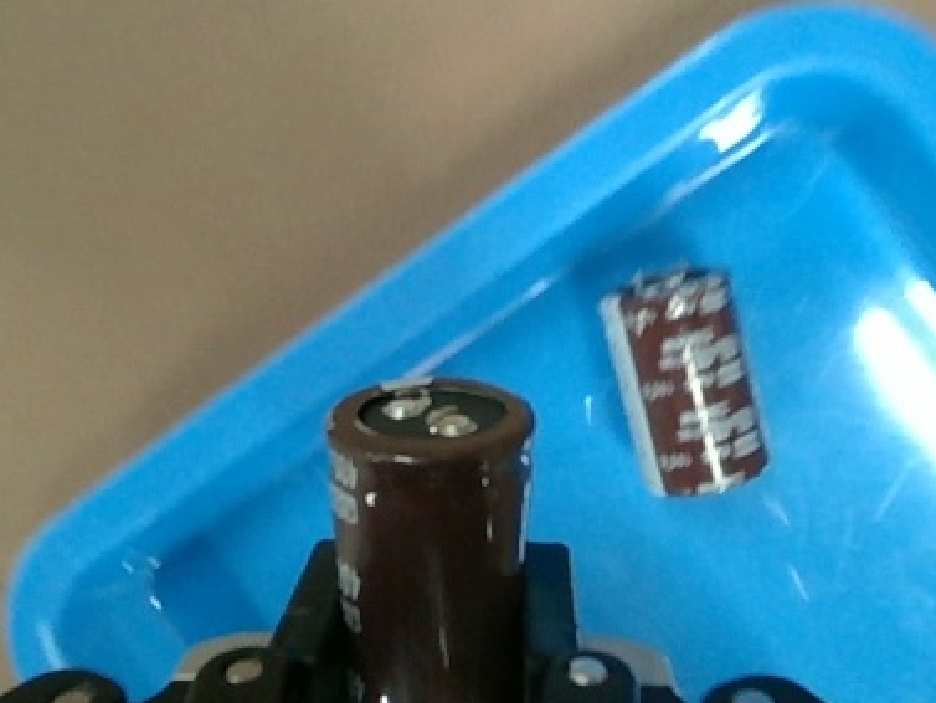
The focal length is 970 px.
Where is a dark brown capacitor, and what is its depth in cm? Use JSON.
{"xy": [428, 450], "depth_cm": 12.5}
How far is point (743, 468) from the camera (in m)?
0.210
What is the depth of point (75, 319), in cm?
26.0
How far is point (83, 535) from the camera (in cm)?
22.9
